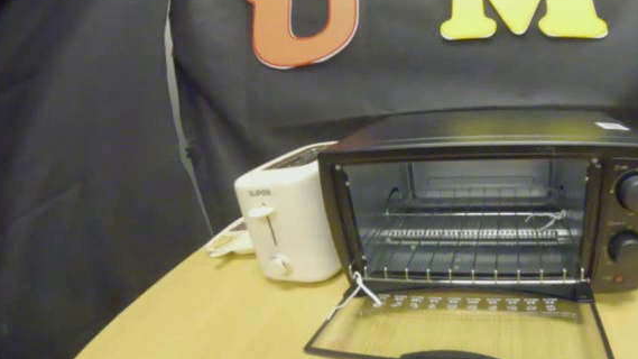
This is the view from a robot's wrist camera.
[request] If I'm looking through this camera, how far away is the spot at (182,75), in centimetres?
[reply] Maybe 92.8 centimetres.
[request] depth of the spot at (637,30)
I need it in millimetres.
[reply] That's 469 millimetres.
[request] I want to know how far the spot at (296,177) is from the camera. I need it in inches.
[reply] Close to 16.5 inches.
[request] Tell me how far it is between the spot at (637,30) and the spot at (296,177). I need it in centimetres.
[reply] My estimate is 70.2 centimetres.
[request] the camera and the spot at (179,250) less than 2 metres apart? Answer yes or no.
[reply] Yes.
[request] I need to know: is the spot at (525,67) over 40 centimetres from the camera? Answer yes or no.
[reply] Yes.
